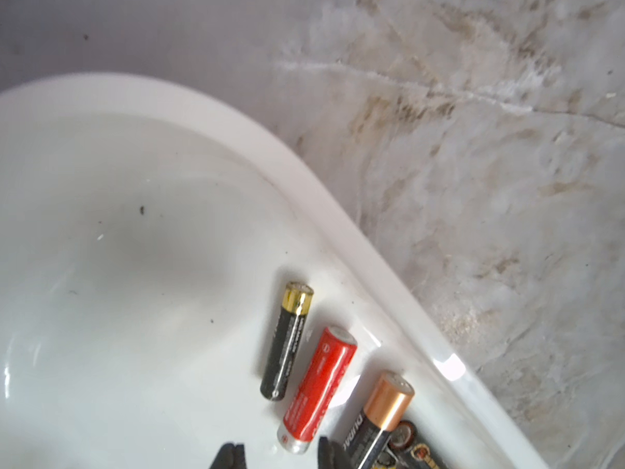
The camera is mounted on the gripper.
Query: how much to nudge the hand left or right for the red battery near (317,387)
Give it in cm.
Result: From here, 1.3 cm to the right.
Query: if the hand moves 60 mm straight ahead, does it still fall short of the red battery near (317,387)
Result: nope
